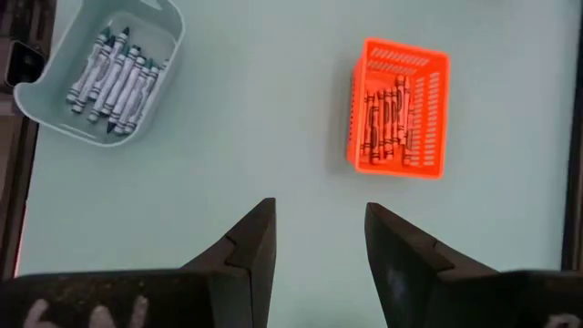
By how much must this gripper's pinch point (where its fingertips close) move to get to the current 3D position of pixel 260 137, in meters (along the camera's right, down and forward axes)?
(-0.048, -0.053, 0.246)

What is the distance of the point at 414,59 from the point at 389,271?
1.129 feet

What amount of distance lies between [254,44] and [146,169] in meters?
0.193

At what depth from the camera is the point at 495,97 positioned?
437 mm

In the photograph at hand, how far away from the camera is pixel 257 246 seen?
7.1 cm

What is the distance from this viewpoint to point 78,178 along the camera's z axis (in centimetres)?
30.9

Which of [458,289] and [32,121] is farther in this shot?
[32,121]

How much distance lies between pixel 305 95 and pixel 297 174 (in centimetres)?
10.0

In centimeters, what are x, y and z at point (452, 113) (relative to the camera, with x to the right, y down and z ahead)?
(22.9, -7.5, 41.8)

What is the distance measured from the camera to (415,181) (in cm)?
40.1

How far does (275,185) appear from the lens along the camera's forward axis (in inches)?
14.04

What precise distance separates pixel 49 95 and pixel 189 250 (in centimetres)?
20.9

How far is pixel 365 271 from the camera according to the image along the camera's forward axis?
37.8 cm

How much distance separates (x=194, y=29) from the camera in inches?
13.46

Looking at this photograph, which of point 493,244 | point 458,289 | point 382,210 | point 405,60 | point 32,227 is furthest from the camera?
point 493,244

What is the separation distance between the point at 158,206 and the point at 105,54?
0.563 ft

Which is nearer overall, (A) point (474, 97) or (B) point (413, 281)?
(B) point (413, 281)

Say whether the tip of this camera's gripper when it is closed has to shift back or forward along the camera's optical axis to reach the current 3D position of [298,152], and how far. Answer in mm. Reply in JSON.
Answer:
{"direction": "forward", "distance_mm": 255}

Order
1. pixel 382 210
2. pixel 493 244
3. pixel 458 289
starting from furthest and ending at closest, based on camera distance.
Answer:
1. pixel 493 244
2. pixel 382 210
3. pixel 458 289

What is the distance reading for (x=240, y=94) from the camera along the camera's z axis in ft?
1.152

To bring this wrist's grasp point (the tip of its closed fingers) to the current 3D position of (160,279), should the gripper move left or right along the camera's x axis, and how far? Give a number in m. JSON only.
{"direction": "left", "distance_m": 0.027}

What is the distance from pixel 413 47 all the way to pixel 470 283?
35.1 cm

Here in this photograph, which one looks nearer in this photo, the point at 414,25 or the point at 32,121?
the point at 32,121

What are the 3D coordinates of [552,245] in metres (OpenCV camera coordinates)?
(0.402, 0.123, 0.450)

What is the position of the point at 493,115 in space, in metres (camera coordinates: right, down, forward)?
(0.299, -0.076, 0.435)

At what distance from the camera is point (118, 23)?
1.047 feet

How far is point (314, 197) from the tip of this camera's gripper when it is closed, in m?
0.259
